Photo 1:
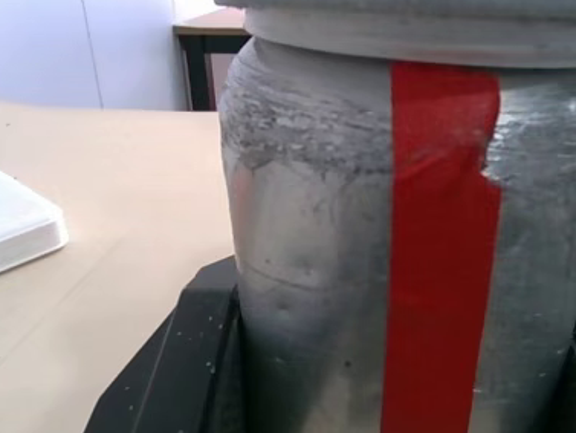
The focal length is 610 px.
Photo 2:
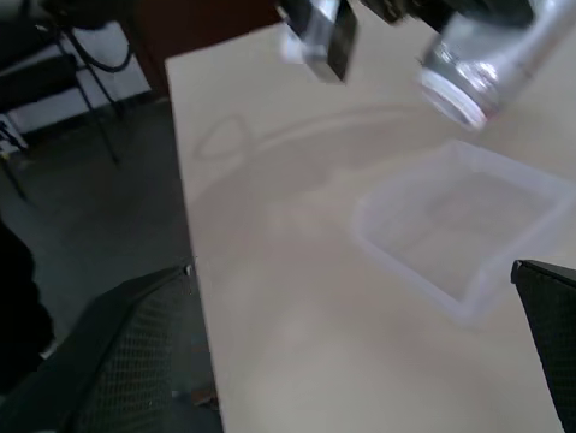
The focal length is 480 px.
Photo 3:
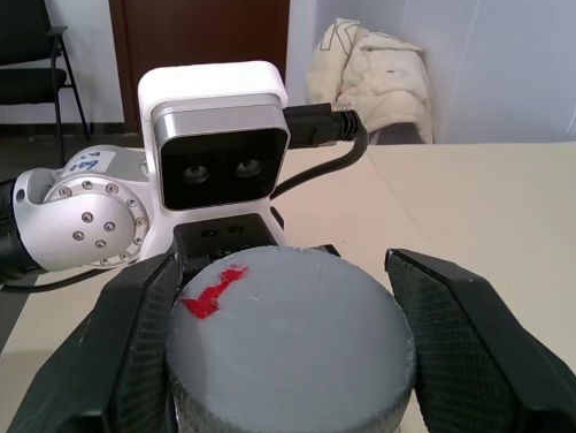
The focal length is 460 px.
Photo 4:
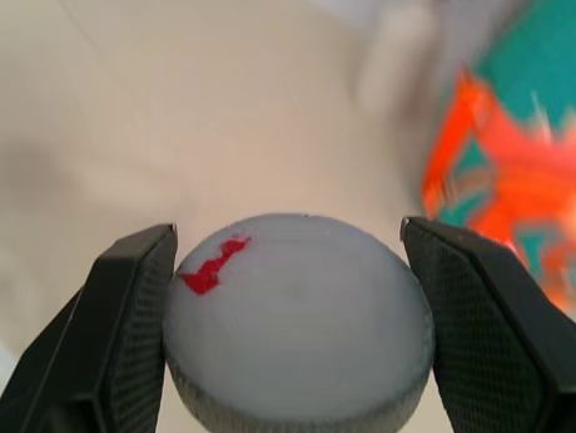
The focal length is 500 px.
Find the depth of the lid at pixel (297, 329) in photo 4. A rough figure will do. 80 millimeters.
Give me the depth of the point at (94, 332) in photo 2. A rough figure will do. 70 millimeters.
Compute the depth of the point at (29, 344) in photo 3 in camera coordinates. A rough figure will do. 350 millimeters.
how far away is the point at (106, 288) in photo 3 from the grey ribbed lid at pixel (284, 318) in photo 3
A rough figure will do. 34 millimeters.
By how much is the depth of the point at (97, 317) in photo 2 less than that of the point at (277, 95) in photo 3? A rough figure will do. 77 millimeters.
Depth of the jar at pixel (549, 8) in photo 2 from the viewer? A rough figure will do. 226 millimeters.
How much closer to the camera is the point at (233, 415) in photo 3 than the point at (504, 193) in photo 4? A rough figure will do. 330 millimeters.
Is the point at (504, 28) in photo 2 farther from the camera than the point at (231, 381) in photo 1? Yes.
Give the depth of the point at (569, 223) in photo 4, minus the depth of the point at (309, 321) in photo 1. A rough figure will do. 331 millimeters.
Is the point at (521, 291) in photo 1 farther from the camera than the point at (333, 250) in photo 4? No.
